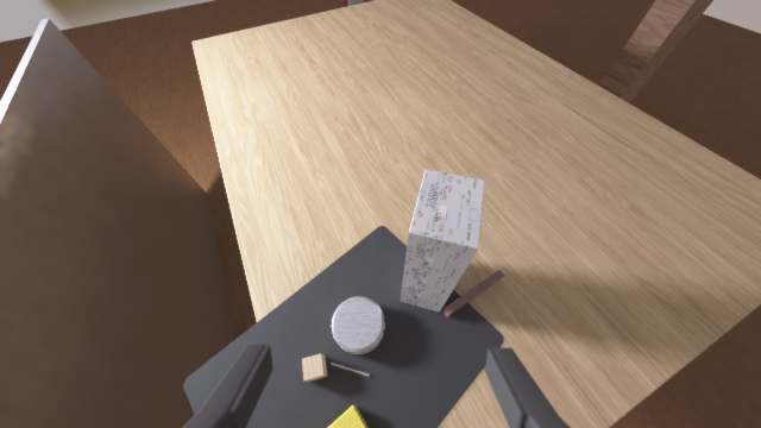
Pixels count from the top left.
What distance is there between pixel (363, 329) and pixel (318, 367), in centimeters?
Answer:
8.4
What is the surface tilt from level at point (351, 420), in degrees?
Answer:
1
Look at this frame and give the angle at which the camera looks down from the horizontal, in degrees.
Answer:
56
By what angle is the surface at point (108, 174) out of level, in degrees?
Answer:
90
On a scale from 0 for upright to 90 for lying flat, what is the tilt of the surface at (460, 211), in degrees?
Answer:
90
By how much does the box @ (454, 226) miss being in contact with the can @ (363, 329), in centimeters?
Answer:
4.0
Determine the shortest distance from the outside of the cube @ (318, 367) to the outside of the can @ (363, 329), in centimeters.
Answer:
2.7
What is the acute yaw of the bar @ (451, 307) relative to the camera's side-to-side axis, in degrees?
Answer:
32
